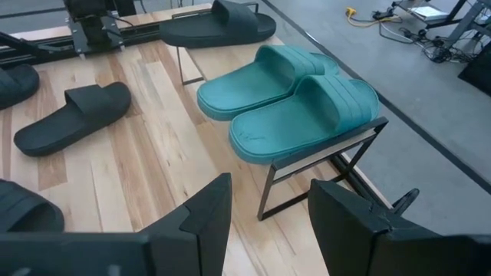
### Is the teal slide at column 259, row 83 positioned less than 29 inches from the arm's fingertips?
yes

